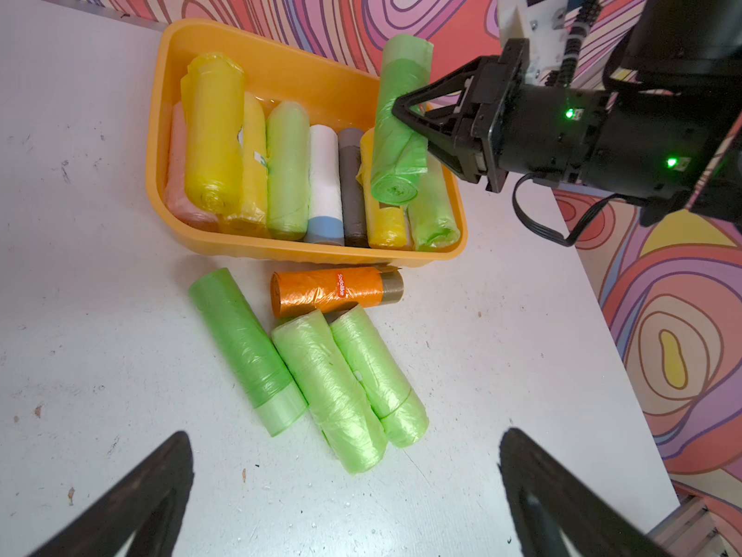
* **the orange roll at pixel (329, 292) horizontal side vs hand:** Left
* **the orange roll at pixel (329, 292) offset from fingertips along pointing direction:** 216 mm
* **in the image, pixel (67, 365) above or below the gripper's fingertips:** Above
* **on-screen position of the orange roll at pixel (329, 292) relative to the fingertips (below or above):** Above
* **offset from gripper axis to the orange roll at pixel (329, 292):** Left 13 mm; down 73 mm
